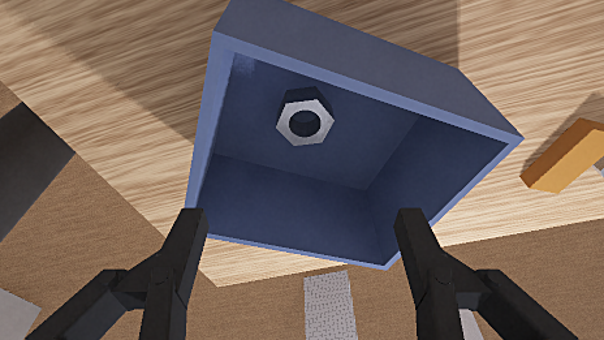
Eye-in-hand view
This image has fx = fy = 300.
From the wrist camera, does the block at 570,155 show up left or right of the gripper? Right
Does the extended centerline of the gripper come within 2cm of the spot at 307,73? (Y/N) N
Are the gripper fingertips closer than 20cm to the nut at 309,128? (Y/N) Y
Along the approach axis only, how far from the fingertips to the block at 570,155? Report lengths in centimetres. 12.9cm
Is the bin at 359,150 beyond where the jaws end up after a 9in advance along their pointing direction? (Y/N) N
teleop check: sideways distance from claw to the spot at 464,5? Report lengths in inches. Right 4.2in
